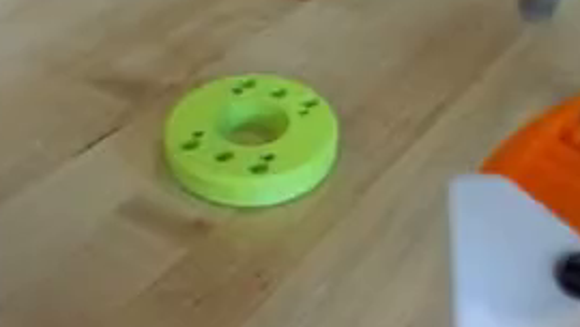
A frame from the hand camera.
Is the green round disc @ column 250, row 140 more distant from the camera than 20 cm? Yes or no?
yes

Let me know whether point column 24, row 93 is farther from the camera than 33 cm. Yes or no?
yes

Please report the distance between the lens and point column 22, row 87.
47.2 cm.

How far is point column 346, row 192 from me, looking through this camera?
That's 40.5 cm.

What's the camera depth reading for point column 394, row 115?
45.1 cm.

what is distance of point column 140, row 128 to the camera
Estimated at 44.4 cm.

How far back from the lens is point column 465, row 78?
I'd say 47.8 cm.

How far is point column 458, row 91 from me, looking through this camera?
Approximately 46.9 cm.

